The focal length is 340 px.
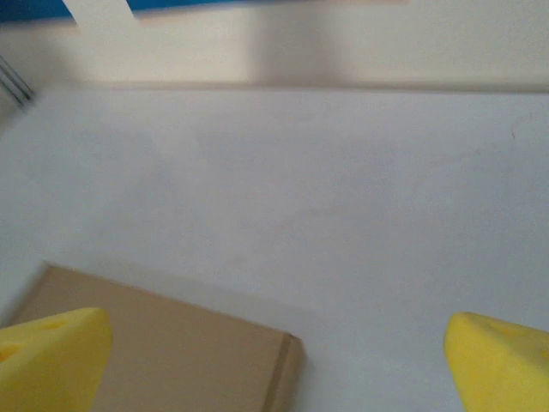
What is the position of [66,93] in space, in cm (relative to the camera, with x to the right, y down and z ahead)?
(-43.8, -24.0, 70.8)

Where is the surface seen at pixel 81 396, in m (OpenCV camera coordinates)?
(-0.047, 0.047, 0.082)

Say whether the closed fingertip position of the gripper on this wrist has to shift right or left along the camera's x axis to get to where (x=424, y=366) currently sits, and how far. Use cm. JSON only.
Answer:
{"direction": "right", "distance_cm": 12.2}

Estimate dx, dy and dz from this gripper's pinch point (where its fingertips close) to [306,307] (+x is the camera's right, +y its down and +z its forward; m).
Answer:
(0.031, 0.064, 0.229)

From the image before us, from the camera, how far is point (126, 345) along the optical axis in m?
0.28

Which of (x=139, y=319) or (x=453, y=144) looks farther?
(x=453, y=144)

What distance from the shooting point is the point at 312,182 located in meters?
0.42

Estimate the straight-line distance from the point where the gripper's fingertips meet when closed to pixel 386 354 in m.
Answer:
0.23

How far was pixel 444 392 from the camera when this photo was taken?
259 mm

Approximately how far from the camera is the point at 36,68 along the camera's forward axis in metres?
0.70

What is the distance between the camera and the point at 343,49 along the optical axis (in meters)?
0.48

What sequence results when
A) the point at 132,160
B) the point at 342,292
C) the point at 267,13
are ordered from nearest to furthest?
the point at 342,292 < the point at 267,13 < the point at 132,160

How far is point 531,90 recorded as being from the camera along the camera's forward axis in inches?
17.41

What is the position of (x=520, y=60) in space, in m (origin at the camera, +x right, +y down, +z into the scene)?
(0.313, -0.184, 0.423)

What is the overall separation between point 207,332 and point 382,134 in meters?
0.32

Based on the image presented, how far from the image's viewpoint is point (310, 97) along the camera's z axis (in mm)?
520

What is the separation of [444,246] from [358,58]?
11.74 inches

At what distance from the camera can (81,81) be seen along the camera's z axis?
695mm

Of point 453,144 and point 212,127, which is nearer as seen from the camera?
point 453,144

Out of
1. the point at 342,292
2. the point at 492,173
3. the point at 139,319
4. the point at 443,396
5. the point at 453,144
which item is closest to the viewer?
the point at 443,396

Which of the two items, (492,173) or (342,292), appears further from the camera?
(492,173)

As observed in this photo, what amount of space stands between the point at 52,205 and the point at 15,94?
16.92 inches

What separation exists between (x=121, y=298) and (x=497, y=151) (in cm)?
43.4

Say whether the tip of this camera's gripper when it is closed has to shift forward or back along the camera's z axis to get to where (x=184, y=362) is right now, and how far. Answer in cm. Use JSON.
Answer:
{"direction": "forward", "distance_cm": 17.0}

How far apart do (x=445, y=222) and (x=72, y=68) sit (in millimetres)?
727

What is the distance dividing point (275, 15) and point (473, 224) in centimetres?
37.1

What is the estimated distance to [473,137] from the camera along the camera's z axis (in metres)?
0.41
